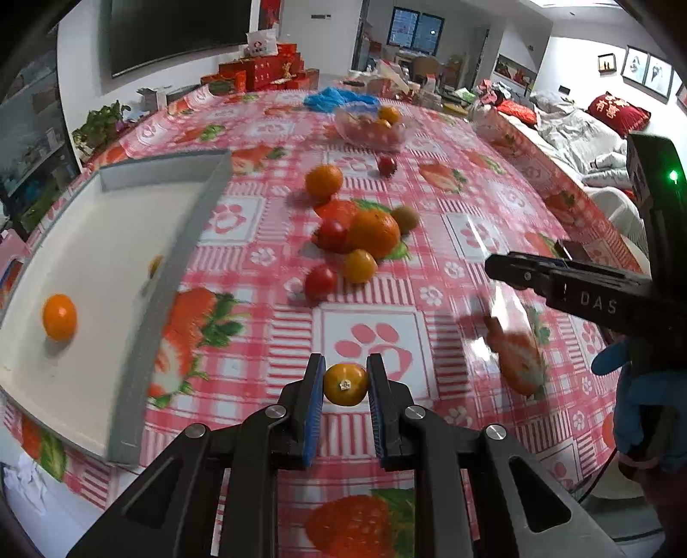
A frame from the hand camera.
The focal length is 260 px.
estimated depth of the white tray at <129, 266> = 16.9 cm
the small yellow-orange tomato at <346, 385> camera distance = 10.5 cm
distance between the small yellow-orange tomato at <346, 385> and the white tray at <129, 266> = 20.4 cm
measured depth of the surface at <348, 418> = 13.6 cm
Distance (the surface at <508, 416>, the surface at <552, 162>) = 51.9 cm
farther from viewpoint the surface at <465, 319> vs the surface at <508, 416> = the surface at <465, 319>
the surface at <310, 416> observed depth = 8.0 cm
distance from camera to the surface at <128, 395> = 9.6 cm
